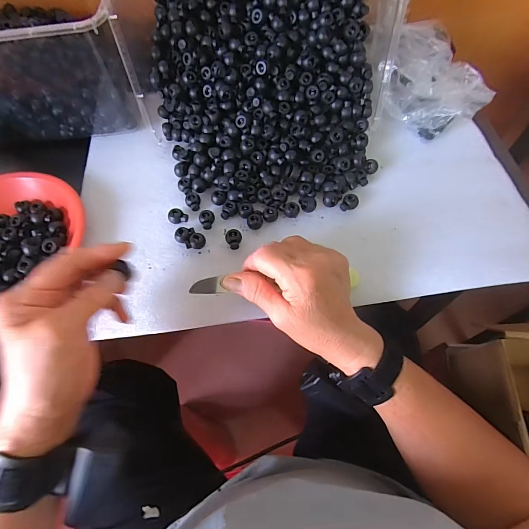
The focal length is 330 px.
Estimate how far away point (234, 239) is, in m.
0.361
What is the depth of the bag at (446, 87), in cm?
42.2
